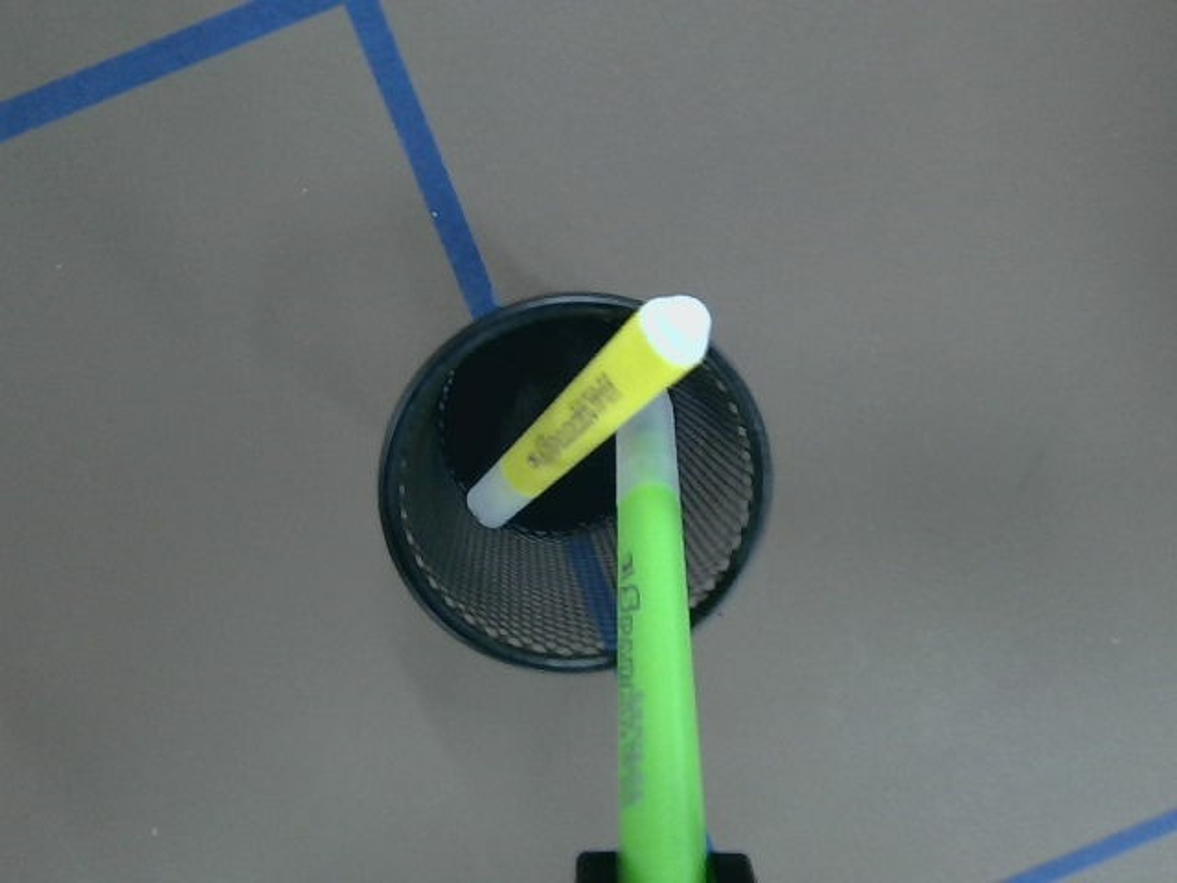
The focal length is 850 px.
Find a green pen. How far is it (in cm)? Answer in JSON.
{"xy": [659, 771], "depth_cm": 15.2}
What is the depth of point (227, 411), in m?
0.278
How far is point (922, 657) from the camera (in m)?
0.319
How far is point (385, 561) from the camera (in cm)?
29.3
